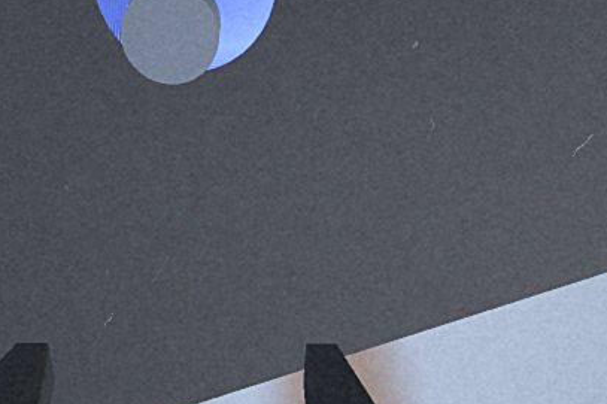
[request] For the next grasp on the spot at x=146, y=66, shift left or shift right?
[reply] Left.
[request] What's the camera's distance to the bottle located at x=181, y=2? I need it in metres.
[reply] About 0.222 m.
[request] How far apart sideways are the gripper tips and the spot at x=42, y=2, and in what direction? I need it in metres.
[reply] 0.096 m to the left.
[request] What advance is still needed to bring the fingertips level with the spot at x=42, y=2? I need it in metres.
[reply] About 0.328 m.
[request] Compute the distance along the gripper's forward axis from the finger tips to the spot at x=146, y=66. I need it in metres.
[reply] About 0.132 m.
